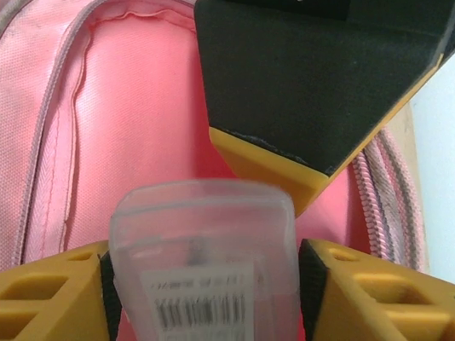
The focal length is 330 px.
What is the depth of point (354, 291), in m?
0.064
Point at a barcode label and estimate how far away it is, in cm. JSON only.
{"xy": [198, 303], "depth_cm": 7.5}
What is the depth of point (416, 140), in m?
0.604
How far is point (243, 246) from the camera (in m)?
0.069
